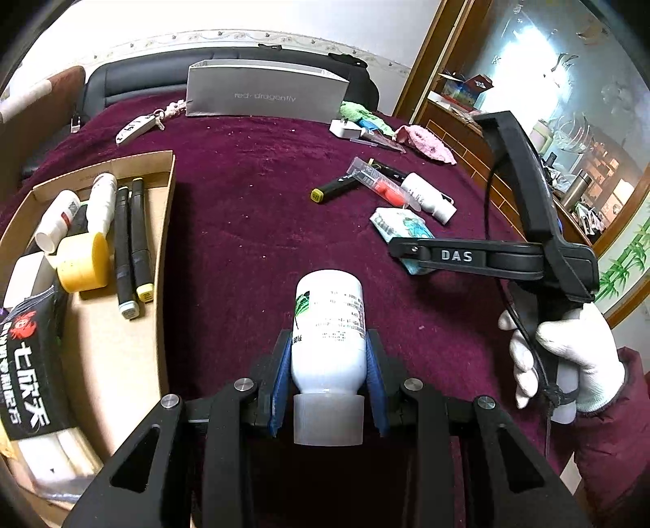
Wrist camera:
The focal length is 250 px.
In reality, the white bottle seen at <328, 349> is 3.2 centimetres wide.
